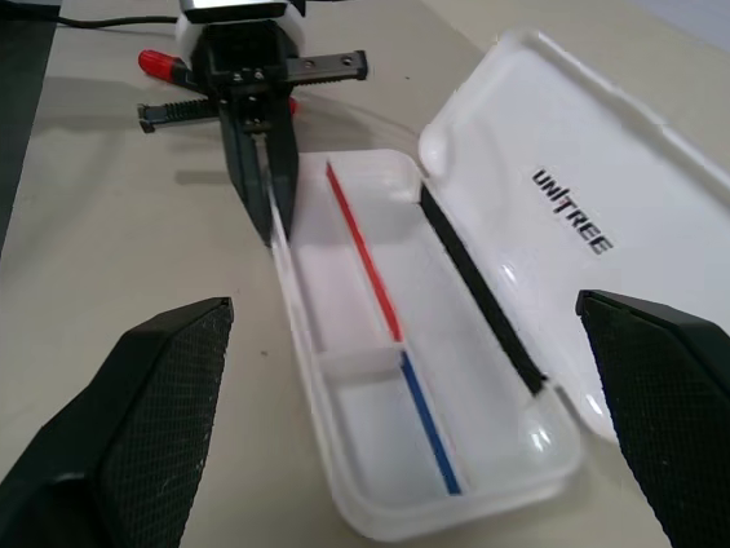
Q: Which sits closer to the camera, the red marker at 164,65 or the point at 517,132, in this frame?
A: the point at 517,132
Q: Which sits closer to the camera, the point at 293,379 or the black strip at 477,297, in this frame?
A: the point at 293,379
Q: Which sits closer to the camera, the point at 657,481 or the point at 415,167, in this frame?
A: the point at 657,481
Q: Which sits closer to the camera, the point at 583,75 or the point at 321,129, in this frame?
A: the point at 583,75
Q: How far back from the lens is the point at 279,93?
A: roughly 256mm
